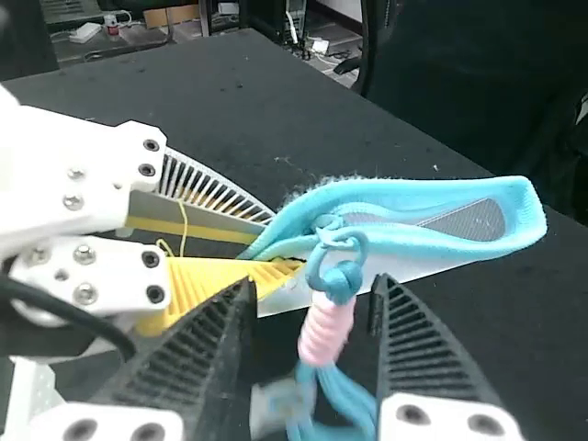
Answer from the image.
Between pixel (338, 157) and pixel (233, 293), the one that comes first in depth is pixel (233, 293).
The z-distance from the camera to pixel (159, 99) is 0.502 m.
The distance between the lens and pixel (185, 333) is 0.105 m.
Pixel (112, 36) has a depth from the camera of 2.032 m.
